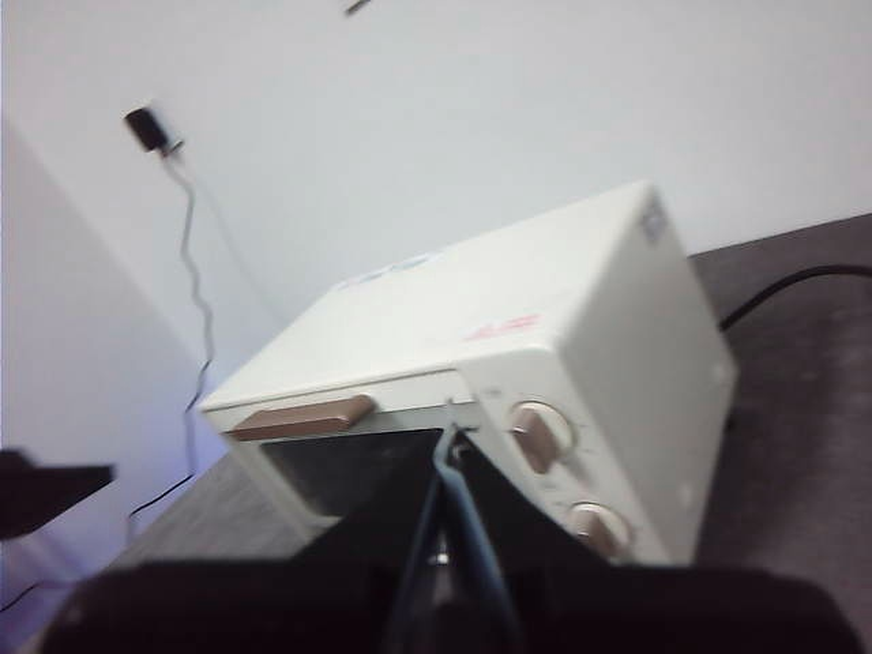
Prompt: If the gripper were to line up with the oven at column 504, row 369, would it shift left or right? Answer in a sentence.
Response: The lateral correction needed for the oven at column 504, row 369 is to the right.

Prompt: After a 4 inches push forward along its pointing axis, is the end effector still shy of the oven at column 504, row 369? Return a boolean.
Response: True

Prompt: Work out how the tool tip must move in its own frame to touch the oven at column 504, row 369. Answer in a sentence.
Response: You'd move 1.2 inches to the right, 2.6 inches down and 6.9 inches forward.

